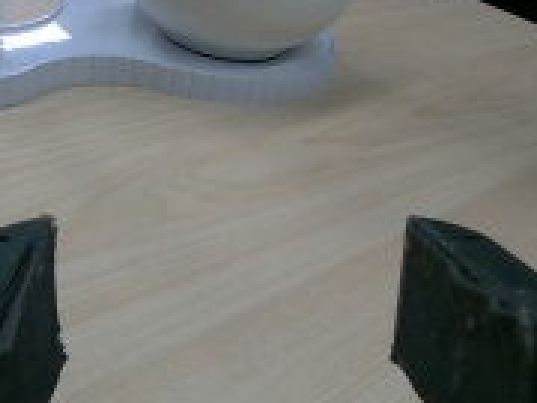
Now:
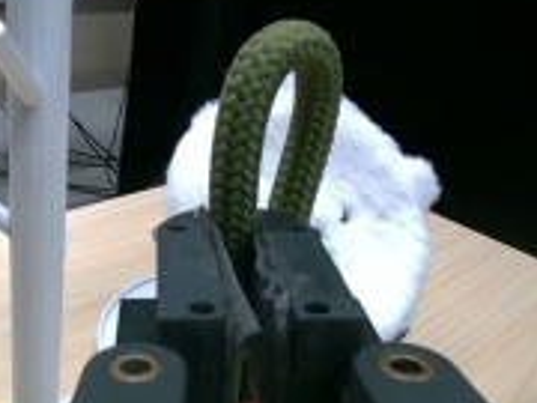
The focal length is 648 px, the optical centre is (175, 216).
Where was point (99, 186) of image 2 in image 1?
hidden
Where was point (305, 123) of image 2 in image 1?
moved
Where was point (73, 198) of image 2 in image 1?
hidden
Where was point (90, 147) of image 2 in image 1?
out of view
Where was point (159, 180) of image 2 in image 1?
hidden
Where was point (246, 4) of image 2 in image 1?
out of view
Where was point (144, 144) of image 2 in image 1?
out of view
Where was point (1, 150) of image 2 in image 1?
out of view
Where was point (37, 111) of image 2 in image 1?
out of view
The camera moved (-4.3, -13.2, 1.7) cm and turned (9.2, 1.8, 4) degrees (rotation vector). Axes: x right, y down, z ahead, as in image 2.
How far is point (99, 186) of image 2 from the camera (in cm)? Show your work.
Match in image 1: hidden, so can't triangulate
Depth ≈ 200.4 cm
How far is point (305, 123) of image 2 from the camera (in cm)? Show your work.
Match in image 1: it moved, so can't triangulate
Depth ≈ 11.7 cm
